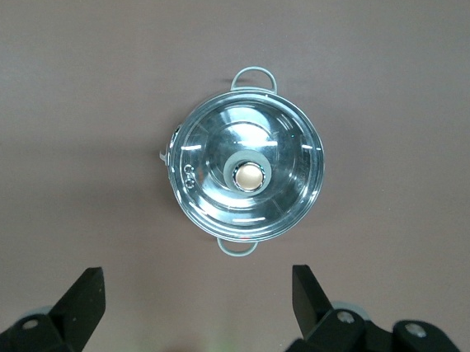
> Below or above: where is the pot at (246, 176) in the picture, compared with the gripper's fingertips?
Above.
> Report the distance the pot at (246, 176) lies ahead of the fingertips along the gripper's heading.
About 11.1 inches.
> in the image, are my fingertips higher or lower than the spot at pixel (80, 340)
Higher.
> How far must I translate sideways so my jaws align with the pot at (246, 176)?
Right: 2.0 inches.
